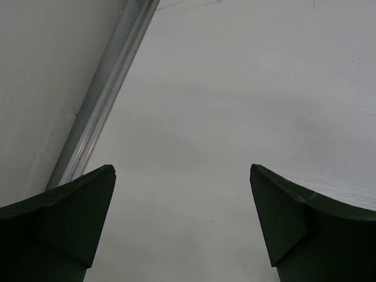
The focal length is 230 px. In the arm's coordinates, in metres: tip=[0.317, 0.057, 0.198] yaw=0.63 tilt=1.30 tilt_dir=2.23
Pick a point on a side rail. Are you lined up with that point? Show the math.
Side rail: at (100, 111)
Where the gripper would land if lowered vertically: (199, 208)
Error right in the image ≈ -0.178 m
Error up in the image ≈ 0.175 m
Image right, in the arm's axes = (cos(yaw), sin(yaw)) = (cos(0.63), sin(0.63)) = (0.808, 0.589)
Image up, in the arm's axes = (-sin(yaw), cos(yaw)) = (-0.589, 0.808)
Move = error right × image right + error up × image up = -0.178 × (0.808, 0.589) + 0.175 × (-0.589, 0.808) = (-0.247, 0.037) m
Goal = tip + move = (0.317, 0.057) + (-0.247, 0.037) = (0.070, 0.094) m
Length of the move = √((-0.247)² + 0.037²) = 0.250 m
Lined up (within 0.02 m)? 0.250 ≥ 0.02, so no
